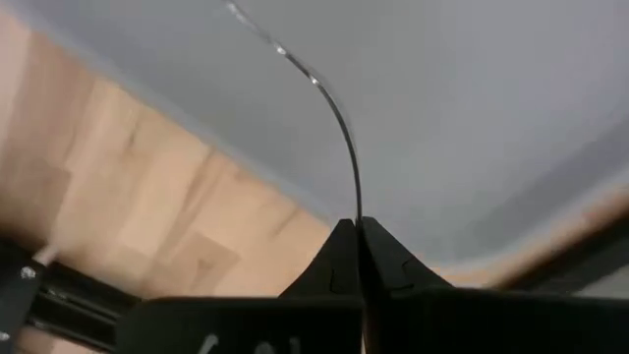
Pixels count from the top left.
does point (70, 113) sit closer to the lens than point (351, 26) does
(yes/no)
=> no
Compared with point (269, 93), is point (48, 207) farther from the camera? (yes/no)
=> yes
What's the length of the vector from point (269, 93) to point (233, 232)?
=> 124 mm
Tell me the distance between the camera and point (325, 60).
=> 185 mm
Measure how far point (282, 110) and point (325, 60) are from each other.
=> 41 mm
What is the distance between the camera and point (233, 232)?
=> 262 mm
Can you estimate how far point (48, 207) is from point (70, 113)?
=> 97 mm
Checking: how far is point (282, 110) from my camera right now?
=> 201 mm
